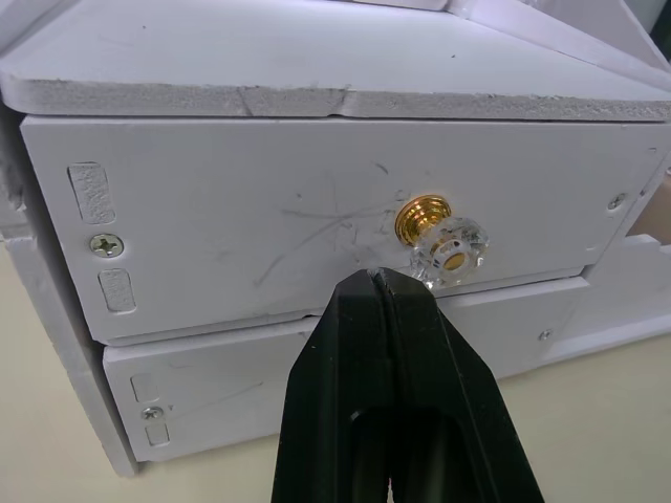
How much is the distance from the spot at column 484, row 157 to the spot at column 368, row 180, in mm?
29 mm

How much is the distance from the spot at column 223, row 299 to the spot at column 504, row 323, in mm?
94 mm

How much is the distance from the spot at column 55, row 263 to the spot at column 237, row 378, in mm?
54 mm

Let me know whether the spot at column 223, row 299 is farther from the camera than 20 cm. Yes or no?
no

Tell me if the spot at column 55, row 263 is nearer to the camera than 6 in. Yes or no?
yes

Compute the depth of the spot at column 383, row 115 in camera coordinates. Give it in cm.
8.1 cm

